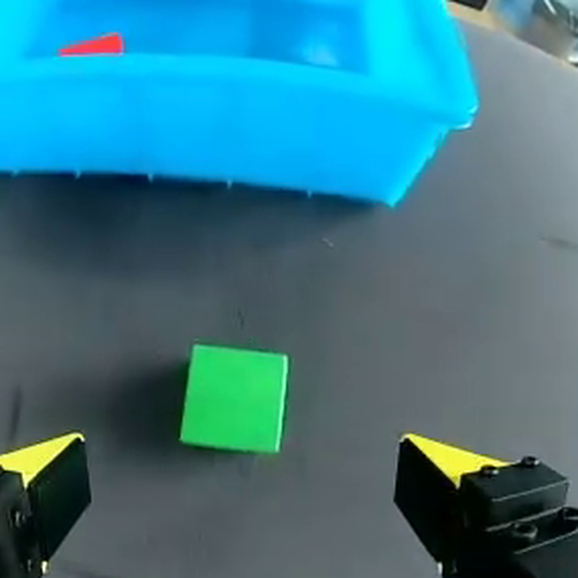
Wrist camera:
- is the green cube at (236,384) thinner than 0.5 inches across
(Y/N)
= N.
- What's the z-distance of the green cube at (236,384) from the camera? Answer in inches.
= 5.1
